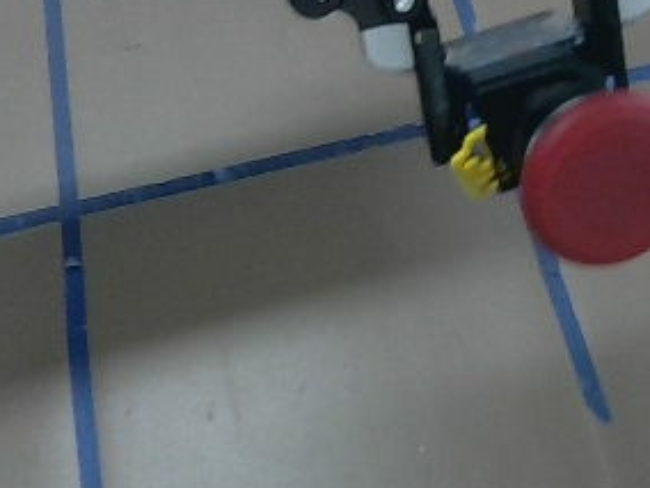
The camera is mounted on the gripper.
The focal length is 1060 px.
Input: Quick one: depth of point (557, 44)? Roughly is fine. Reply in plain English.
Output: Point (557, 44) lies at roughly 25 centimeters from the camera.
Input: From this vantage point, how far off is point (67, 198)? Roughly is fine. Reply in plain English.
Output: The camera sees point (67, 198) at a depth of 59 centimeters.
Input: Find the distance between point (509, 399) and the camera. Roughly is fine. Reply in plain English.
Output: The camera is separated from point (509, 399) by 50 centimeters.
